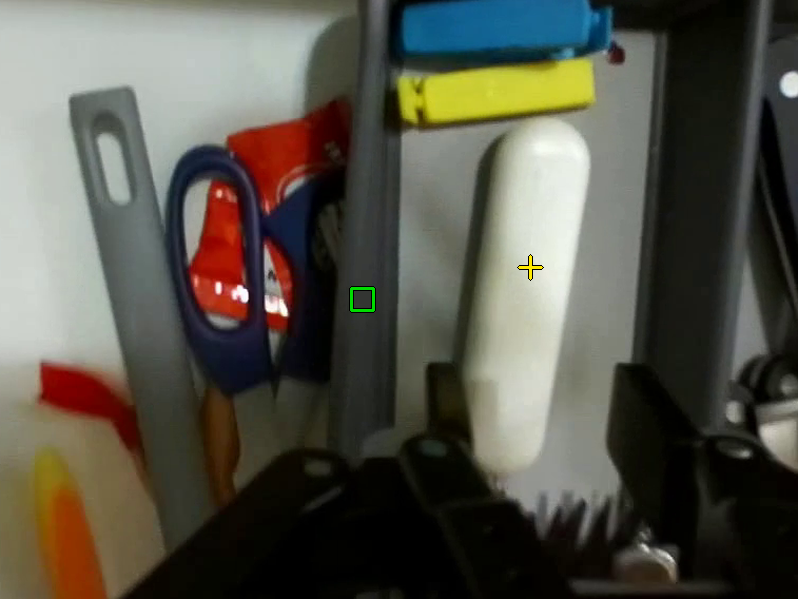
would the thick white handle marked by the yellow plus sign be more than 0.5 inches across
yes
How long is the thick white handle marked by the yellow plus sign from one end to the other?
4.5 inches
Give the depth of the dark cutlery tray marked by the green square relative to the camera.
8.5 inches
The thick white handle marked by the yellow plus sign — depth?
9.4 inches
